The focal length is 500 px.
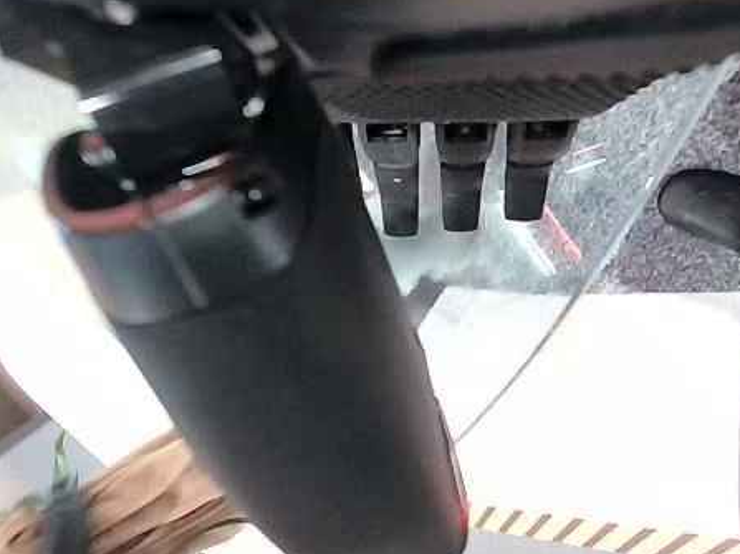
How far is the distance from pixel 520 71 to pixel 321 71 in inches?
1.03

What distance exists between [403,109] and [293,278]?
0.119ft

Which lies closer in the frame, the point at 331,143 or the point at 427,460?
the point at 331,143

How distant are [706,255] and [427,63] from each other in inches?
25.28

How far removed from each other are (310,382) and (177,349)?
0.062 ft

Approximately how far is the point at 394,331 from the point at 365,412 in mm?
14

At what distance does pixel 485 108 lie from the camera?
0.082 meters

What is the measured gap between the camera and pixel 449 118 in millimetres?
86

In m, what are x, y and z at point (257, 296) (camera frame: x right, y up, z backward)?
(-0.015, -0.002, -0.066)

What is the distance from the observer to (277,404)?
0.245 ft

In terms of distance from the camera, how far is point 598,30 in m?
0.052

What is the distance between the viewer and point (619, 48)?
0.180ft

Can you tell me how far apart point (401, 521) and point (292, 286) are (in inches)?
2.13

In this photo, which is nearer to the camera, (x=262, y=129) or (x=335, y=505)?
(x=262, y=129)

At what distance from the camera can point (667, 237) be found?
0.581m

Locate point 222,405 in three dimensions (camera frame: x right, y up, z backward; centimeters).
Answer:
(-2.1, -1.8, -7.3)

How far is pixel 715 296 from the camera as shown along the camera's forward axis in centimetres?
59.7

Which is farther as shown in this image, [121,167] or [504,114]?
[504,114]

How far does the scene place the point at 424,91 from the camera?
7.7cm

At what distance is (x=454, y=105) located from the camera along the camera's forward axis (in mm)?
80

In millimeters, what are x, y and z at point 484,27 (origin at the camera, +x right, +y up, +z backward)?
(12, 27, -53)
